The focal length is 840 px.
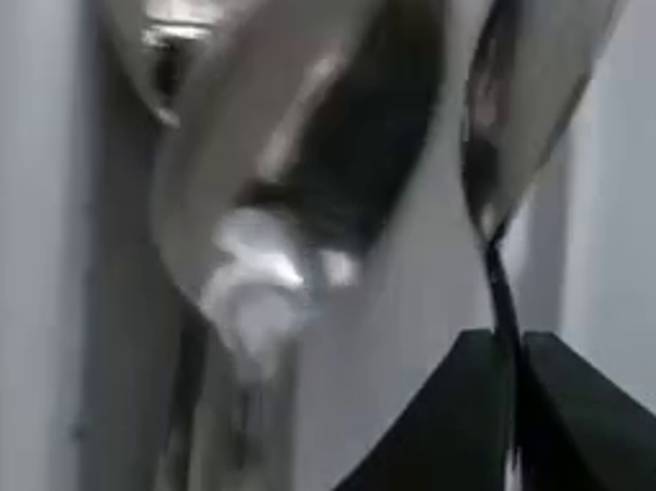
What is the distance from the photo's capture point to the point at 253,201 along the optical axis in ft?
0.371

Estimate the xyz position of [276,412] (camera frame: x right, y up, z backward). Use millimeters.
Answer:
(-8, -27, -137)

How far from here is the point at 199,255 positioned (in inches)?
4.52

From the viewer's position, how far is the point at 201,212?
0.113 metres

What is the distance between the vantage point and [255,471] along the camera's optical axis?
13.6cm

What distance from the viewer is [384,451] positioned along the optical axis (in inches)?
2.79

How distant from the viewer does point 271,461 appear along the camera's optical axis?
0.137 metres

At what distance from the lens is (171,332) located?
0.129m

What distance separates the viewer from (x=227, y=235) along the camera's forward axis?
0.374 feet

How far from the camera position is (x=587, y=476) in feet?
0.234

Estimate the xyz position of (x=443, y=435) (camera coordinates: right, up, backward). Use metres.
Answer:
(0.010, -0.017, -0.074)

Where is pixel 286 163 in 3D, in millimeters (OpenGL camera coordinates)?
(-5, 11, -112)
